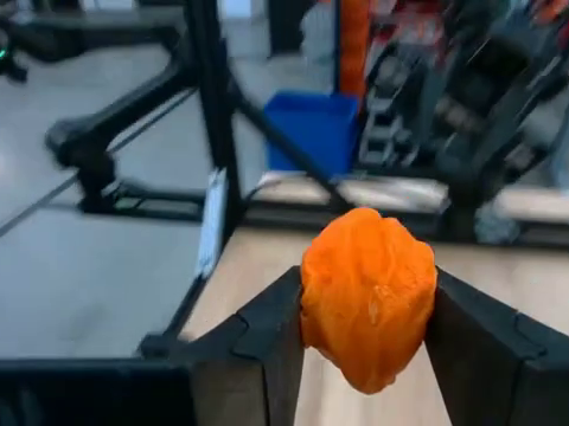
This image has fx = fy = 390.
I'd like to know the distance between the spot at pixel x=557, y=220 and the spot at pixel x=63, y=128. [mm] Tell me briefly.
The distance is about 781 millimetres.
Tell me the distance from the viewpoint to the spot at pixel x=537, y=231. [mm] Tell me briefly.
The spot at pixel x=537, y=231 sits about 560 millimetres away.
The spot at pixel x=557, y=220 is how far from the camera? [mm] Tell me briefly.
About 578 millimetres from the camera.
